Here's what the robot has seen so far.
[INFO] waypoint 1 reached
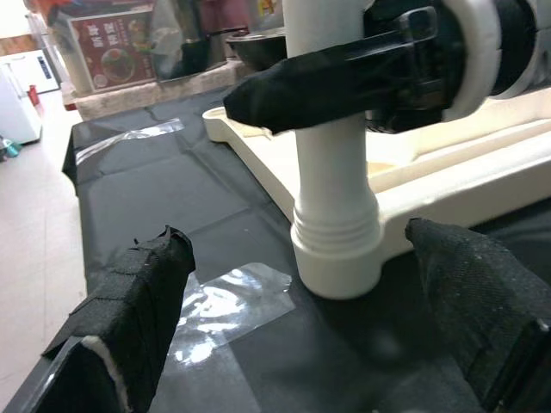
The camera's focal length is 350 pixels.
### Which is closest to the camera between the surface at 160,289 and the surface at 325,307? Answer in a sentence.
The surface at 160,289 is nearer the lens.

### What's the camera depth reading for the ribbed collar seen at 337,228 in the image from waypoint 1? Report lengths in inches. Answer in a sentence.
The depth is 7.1 inches.

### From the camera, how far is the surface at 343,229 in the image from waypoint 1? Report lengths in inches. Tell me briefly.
Maybe 7.1 inches.

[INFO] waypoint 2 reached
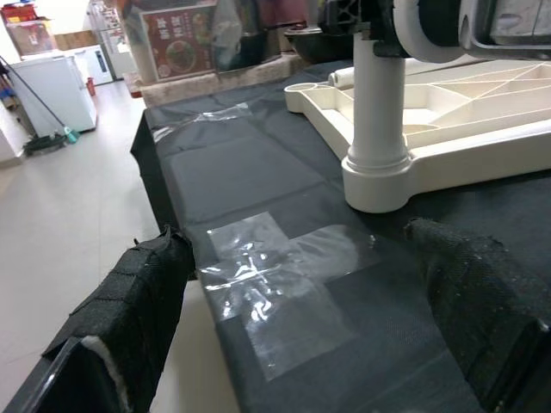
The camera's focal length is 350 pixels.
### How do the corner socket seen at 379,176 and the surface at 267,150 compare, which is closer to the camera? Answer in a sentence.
It's the corner socket seen at 379,176.

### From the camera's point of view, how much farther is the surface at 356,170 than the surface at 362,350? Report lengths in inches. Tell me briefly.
by 3.5 inches

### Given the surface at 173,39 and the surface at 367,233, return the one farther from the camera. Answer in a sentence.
The surface at 173,39 is deeper.

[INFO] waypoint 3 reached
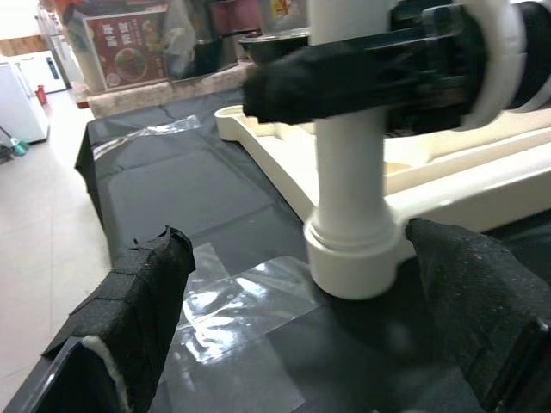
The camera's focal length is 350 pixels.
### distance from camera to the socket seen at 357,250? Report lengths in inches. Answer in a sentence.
The socket seen at 357,250 sits about 7.3 inches away.

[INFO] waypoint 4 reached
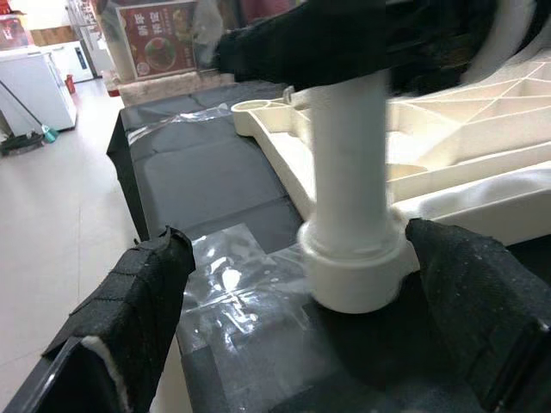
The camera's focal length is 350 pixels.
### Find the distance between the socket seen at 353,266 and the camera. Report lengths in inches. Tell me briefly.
6.6 inches, roughly.

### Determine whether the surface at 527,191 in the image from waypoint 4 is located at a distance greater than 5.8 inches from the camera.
Yes.

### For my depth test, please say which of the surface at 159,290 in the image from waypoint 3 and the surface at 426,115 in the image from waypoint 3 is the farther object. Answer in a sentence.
The farther one is the surface at 426,115 in the image from waypoint 3.

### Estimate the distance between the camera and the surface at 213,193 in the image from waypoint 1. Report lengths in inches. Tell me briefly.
Roughly 13.7 inches.

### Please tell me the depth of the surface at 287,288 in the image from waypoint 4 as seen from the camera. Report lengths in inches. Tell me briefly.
Depth: 8.4 inches.

